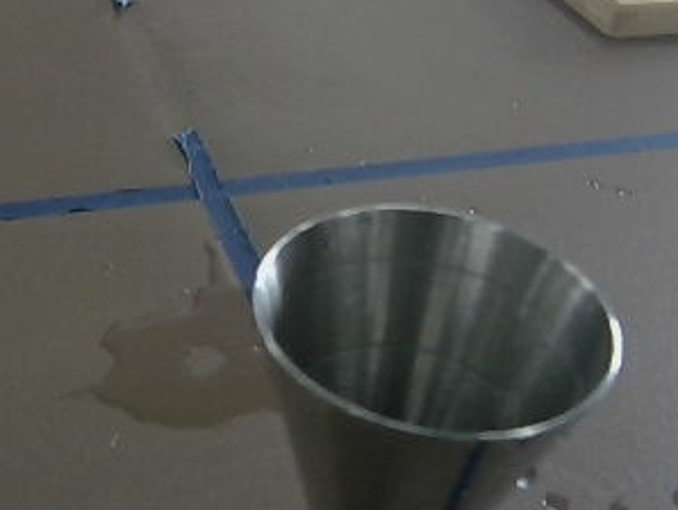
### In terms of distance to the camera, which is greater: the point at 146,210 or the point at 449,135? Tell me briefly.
It's the point at 449,135.

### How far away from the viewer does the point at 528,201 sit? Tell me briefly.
About 38.6 cm from the camera.

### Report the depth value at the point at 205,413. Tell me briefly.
I'd estimate 28.2 cm.

